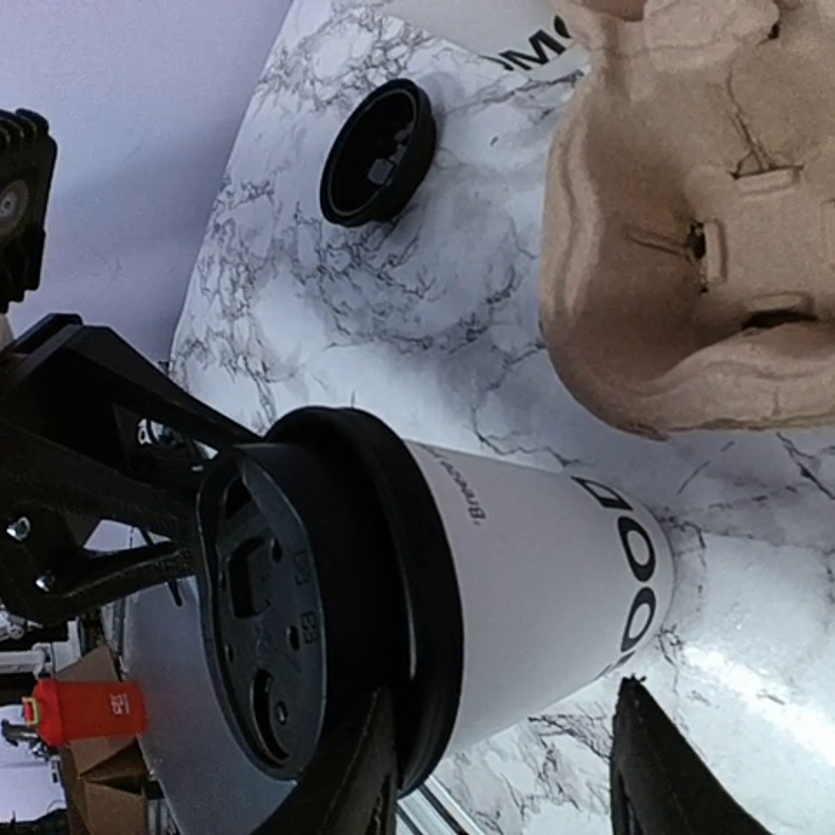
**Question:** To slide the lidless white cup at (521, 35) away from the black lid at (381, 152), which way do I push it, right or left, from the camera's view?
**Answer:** right

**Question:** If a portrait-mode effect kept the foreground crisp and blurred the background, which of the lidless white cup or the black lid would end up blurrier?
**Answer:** the black lid

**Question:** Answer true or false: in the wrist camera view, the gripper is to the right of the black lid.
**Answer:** true

